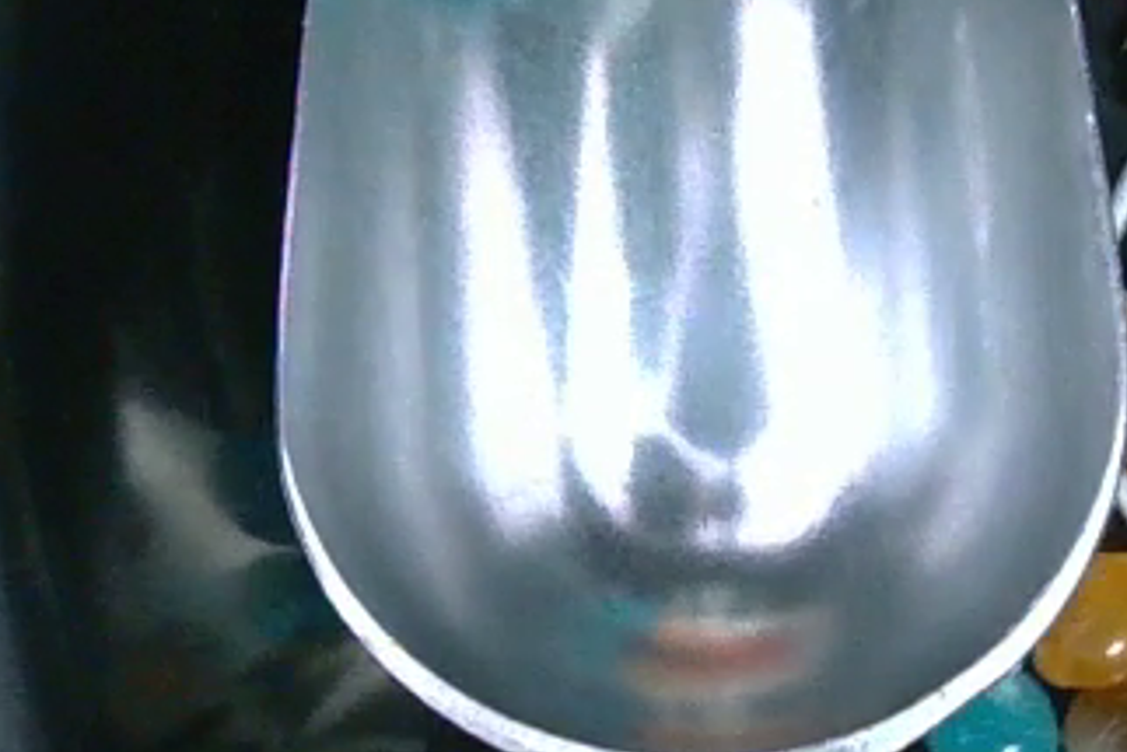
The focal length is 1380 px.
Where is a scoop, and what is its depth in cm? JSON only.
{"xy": [705, 396], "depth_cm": 10.5}
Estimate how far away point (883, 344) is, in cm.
10.3
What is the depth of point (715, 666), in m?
0.094
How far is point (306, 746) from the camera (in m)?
0.126
